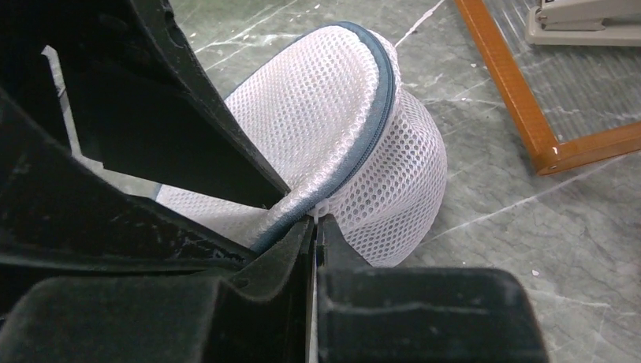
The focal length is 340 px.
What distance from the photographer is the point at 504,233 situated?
9.81 inches

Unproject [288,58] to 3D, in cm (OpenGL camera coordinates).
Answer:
(-1.8, 6.9, -19.4)

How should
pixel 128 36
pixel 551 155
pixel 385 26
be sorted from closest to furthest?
pixel 128 36
pixel 551 155
pixel 385 26

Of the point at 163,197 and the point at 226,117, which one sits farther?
the point at 163,197

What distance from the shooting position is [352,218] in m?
0.152

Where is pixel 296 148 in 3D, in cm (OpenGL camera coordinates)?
(-1.1, 1.6, -16.4)

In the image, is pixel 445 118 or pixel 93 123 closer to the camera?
pixel 93 123

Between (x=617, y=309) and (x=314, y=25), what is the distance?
347 mm

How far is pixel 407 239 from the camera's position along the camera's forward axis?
0.622ft

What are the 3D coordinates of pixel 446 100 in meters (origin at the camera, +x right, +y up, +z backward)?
(0.110, 0.070, -0.293)

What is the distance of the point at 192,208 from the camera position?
166 millimetres

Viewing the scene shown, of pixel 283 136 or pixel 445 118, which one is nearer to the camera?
pixel 283 136

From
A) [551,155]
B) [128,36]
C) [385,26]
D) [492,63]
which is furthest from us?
[385,26]

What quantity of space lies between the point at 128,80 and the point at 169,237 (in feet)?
0.148

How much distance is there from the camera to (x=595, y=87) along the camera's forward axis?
0.264 m

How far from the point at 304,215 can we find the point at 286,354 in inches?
3.00

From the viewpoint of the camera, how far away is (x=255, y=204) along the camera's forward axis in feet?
0.469

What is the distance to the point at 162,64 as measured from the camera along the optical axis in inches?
3.43

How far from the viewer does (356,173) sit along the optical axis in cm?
14.1

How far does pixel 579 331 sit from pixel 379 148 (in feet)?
0.641

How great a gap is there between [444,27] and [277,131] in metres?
0.230

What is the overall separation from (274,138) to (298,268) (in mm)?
102

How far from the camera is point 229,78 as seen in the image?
35.6 centimetres
